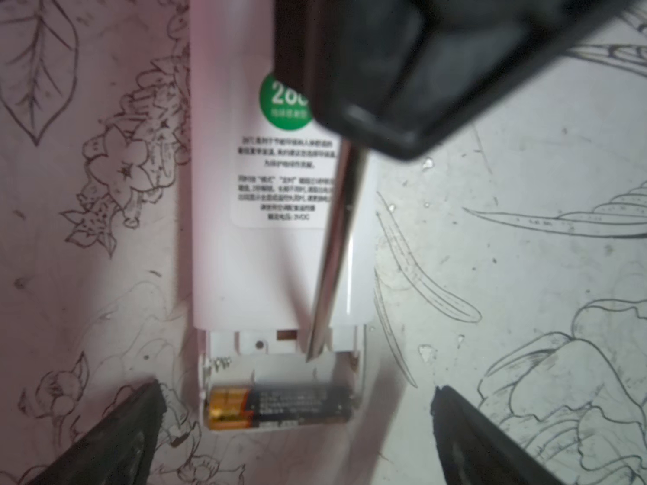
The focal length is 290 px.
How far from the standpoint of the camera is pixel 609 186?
0.125m

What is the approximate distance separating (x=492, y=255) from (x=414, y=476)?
8.4 centimetres

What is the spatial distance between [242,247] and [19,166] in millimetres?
73

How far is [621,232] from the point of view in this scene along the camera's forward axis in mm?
128

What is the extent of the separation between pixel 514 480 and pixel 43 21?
16.2 centimetres

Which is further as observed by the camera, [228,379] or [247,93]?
[228,379]

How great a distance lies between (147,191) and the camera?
0.286 feet

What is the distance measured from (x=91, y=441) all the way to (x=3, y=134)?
0.085 metres

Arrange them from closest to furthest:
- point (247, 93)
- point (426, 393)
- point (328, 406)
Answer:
point (247, 93), point (328, 406), point (426, 393)

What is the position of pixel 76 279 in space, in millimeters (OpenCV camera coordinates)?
(-78, 11, 85)

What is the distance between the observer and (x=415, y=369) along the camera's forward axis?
0.372ft

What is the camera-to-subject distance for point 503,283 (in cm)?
11.9

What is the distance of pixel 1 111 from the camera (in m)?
0.076

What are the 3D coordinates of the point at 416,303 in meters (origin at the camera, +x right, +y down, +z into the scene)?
(0.033, 0.021, 0.111)

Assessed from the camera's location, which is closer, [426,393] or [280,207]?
[280,207]

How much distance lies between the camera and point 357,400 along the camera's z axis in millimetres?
108

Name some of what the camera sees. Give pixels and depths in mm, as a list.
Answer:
- face-down remote [256,261]: 78 mm

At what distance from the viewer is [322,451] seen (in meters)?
0.108
